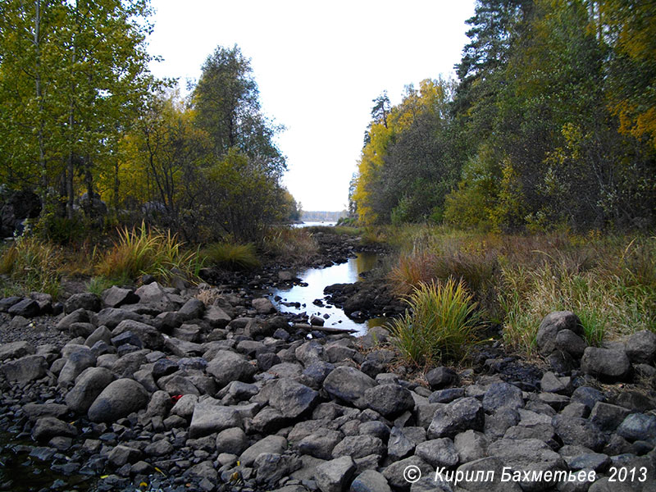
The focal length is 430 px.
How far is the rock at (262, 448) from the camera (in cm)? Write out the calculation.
Opposite edges: (238, 459), (286, 440)
Physical size ≈ 40.8 cm
Size in the image = √((286 - 238)² + (459 - 440)²) = 52 px
Distance from the camera = focal length · physical size / size in the image = 430 · 40.8 / 52 = 337.4 cm
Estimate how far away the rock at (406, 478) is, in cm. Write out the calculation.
Opposite edges: (393, 490), (426, 462)
Physical size ≈ 29.6 cm
Size in the image = √((426 - 393)² + (490 - 462)²) = 43 px
Distance from the camera = focal length · physical size / size in the image = 430 · 29.6 / 43 = 296.0 cm
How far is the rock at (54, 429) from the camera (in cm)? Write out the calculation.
Opposite edges: (31, 435), (75, 428)
Physical size ≈ 38.2 cm
Size in the image = √((75 - 31)² + (435 - 428)²) = 45 px
Distance from the camera = focal length · physical size / size in the image = 430 · 38.2 / 45 = 365.0 cm
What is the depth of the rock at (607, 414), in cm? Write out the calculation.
Opposite edges: (593, 407), (625, 418)
Physical size ≈ 27.0 cm
Size in the image = √((625 - 593)² + (418 - 407)²) = 34 px
Distance from the camera = focal length · physical size / size in the image = 430 · 27.0 / 34 = 341.5 cm
